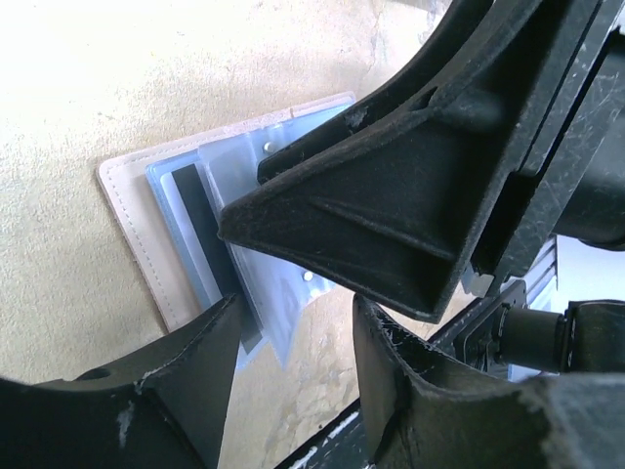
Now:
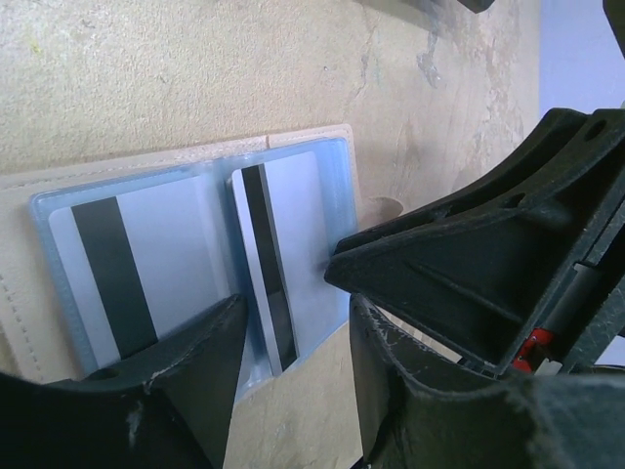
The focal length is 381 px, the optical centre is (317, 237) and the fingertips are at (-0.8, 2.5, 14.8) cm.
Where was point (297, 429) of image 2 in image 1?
[335, 340]
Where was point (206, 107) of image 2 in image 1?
[257, 88]
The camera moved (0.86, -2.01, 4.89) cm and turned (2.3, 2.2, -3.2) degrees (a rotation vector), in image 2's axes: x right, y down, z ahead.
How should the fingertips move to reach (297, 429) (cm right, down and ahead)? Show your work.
Same point in image 1: (335, 340)
Lens distortion: small
Without the rotation = (335, 340) rotated by (-2.3, -2.2, 3.2) degrees = (314, 357)
Parallax in y = 357 - 429 = -72 px
Pixels from centre = 357 - 237 = 120 px
Depth = (focal length * move down - pixels from centre * move ahead) / parallax = (381 * (-2.01) - 120 * 4.89) / (-72) = (-765.81 - 586.8) / (-72) = -1352.61 / (-72) = 18.8 cm
Right of the camera = (x - centre x) * depth / focal length = (297 - 317) * 18.8 / 381 = -1.0 cm
Down from the camera = (y - centre y) * depth / focal length = (429 - 237) * 18.8 / 381 = 9.5 cm
Offset = (right, down, depth) - fingertips = (-1.0, 9.5, 18.8) - (-0.8, 2.5, 14.8) = (-0.2, 7.0, 4.0) cm
Would the fingertips close on that exact spot? no
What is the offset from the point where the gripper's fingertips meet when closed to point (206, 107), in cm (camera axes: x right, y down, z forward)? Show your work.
Same point in image 1: (257, 88)
Lens distortion: small
Without the rotation = (257, 88) rotated by (-2.3, -2.2, 3.2) degrees = (251, 101)
Parallax in x = 251 - 206 = 45 px
Pixels from centre = 251 - 317 = -66 px
Depth = (focal length * move right - pixels from centre * move ahead) / parallax = (381 * 0.86 - (-66) * 4.89) / 45 = (327.66 - (-322.74)) / 45 = 650.4 / 45 = 14.5 cm
Right of the camera = (x - centre x) * depth / focal length = (206 - 317) * 14.5 / 381 = -4.2 cm
Down from the camera = (y - centre y) * depth / focal length = (107 - 237) * 14.5 / 381 = -4.9 cm
Offset = (right, down, depth) - fingertips = (-4.2, -4.9, 14.5) - (-0.8, 2.5, 14.8) = (-3.4, -7.4, -0.3) cm
Would the fingertips close on that exact spot? no
